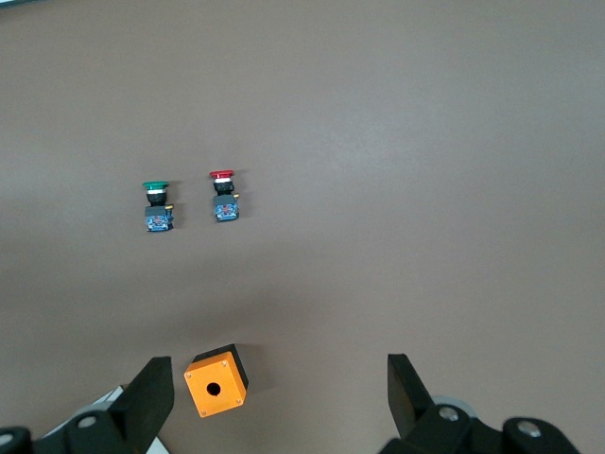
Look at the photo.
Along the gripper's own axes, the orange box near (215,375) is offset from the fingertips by 124 millimetres to the left, 212 millimetres down and 377 millimetres forward.
